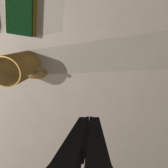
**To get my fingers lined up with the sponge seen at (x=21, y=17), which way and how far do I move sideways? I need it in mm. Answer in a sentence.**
The lateral move that lines the hand up with the sponge seen at (x=21, y=17) is 188 mm to the left.

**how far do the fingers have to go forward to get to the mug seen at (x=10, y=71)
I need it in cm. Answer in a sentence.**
In the pointing direction, the distance still to close between the jaws and the mug seen at (x=10, y=71) is 28.4 cm.

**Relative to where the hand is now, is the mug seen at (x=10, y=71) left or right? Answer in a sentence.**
Aligning the TCP with the mug seen at (x=10, y=71) requires a shift to the left.

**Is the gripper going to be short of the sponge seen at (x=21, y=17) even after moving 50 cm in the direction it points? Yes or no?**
No

